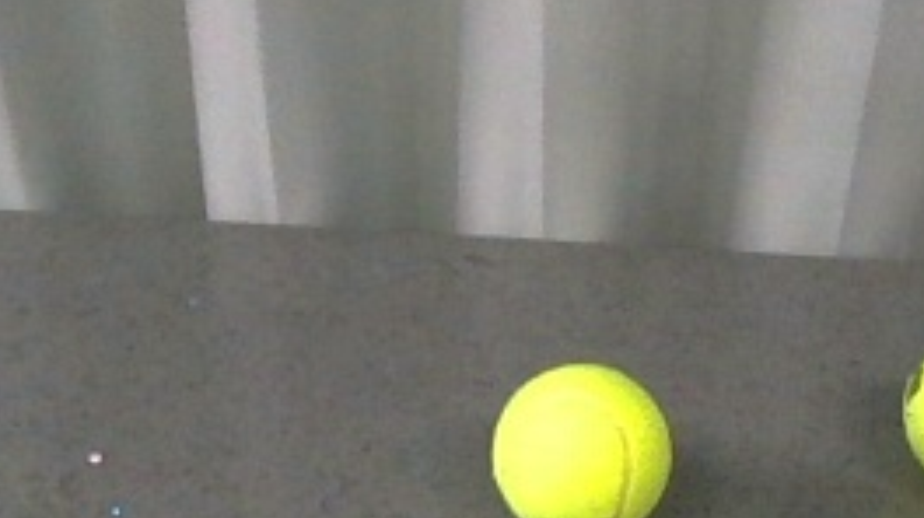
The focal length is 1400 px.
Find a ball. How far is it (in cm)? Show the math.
Pixel: (579, 453)
Endpoints: (495, 455), (670, 455)
Size in pixels = 670 - 495 = 175 px
Physical size: about 6.5 cm
Depth = focal length * physical size / size in pixels = 1400 * 6.5 / 175 = 52.0 cm
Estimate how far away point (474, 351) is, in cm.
64.9
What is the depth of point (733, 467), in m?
0.583
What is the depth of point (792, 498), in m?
0.566
